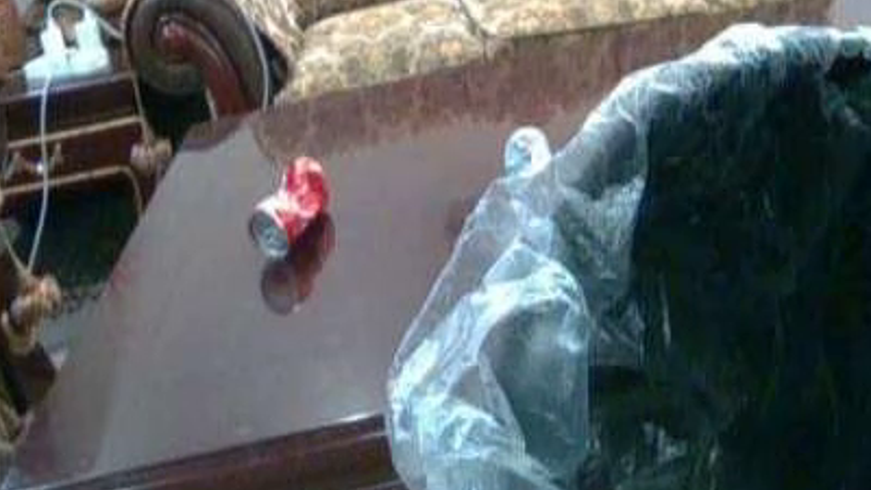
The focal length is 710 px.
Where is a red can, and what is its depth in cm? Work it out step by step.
Position in the image: (284, 216)
Edges: (257, 244), (322, 171)
Size in pixels = √((322 − 257)² + (244 − 171)²) = 98 px
Actual size ≈ 12.1 cm
Distance = focal length × actual size / size in pixels = 710 × 12.1 / 98 = 87.7 cm
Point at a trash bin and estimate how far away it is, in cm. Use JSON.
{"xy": [791, 327], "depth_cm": 21.3}
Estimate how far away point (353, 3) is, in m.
2.135
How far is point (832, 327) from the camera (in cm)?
21.3
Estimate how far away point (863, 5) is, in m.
1.216
